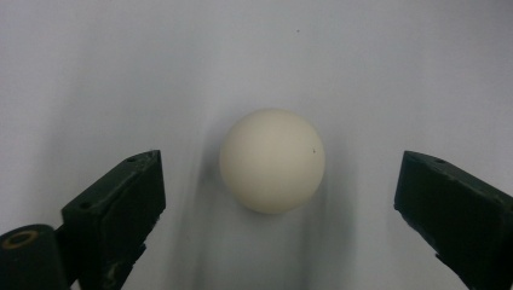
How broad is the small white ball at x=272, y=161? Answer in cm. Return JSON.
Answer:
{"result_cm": 4}
